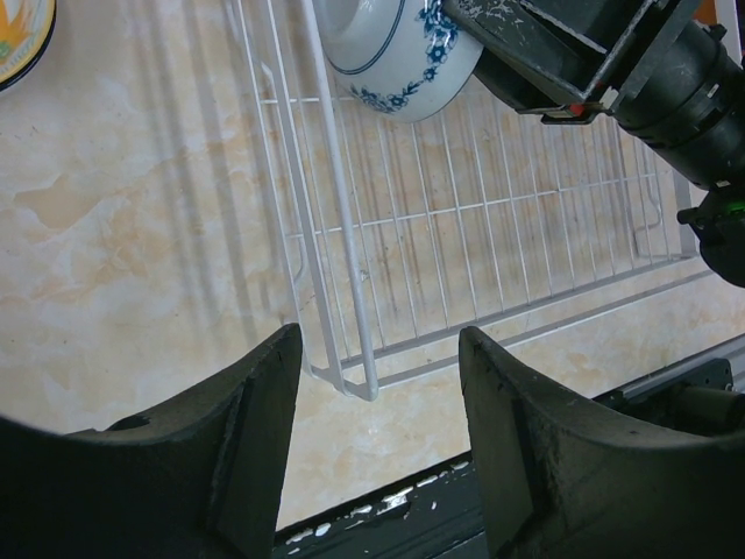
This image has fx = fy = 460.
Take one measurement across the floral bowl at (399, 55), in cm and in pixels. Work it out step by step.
True span ≈ 7.9 cm
Edges: (330, 61), (477, 61)
Span in pixels = 477 − 330 = 147 px
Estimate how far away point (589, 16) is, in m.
0.212
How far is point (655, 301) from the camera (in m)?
0.499
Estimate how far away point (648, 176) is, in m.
0.499
